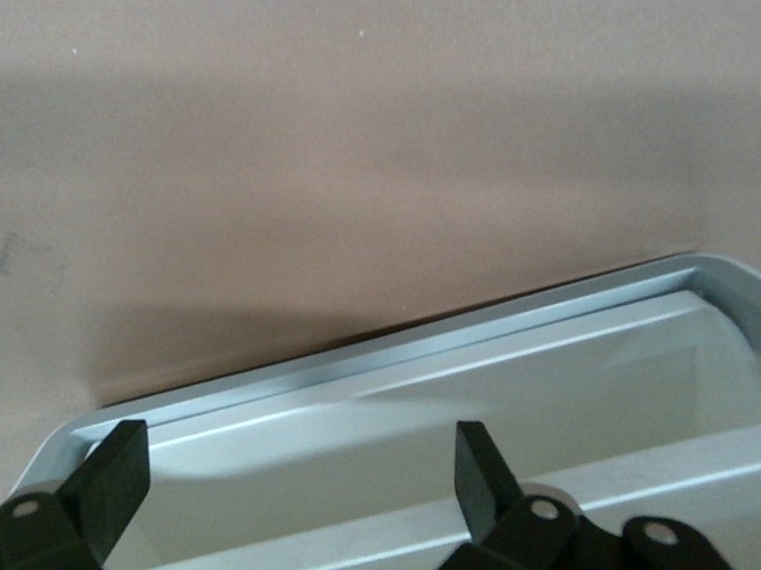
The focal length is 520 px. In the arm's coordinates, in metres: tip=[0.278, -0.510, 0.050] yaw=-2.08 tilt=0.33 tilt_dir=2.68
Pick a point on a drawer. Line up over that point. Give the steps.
Drawer: pixel (371, 362)
Going straight down, the gripper lands at: (306, 359)
Offset right in the picture ≈ 0.026 m
Offset up in the picture ≈ -0.001 m
Picture right, in the arm's axes = (cos(yaw), sin(yaw)) = (cos(-2.08), sin(-2.08)) = (-0.487, -0.873)
Picture up, in the arm's axes = (-sin(yaw), cos(yaw)) = (0.873, -0.487)
Move = offset right × picture right + offset up × picture up = 0.026 × (-0.487, -0.873) + (-0.001) × (0.873, -0.487) = (-0.014, -0.022) m
New position = tip + move = (0.278, -0.510) + (-0.014, -0.022) = (0.264, -0.532) m
Distance to move = √((-0.014)² + (-0.022)²) = 0.026 m
Lined up before moving (within 0.02 m)? 0.026 ≥ 0.02, so no
